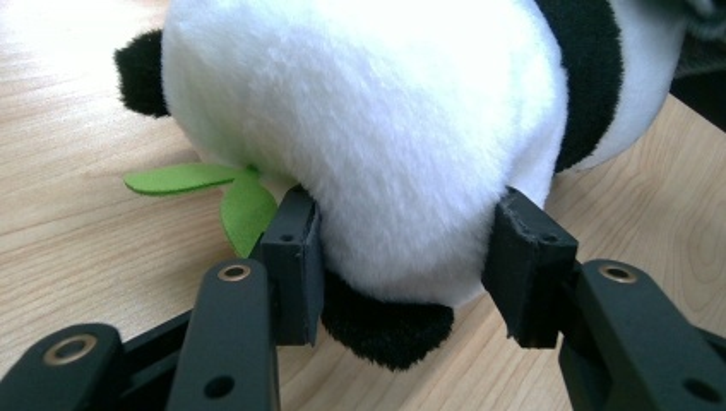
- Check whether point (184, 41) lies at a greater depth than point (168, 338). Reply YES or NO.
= YES
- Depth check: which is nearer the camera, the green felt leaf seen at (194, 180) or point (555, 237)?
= point (555, 237)
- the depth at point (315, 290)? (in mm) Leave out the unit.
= 81
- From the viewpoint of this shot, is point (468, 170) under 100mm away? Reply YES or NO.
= YES
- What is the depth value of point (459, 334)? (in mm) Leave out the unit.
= 155
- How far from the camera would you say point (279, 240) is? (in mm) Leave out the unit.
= 72
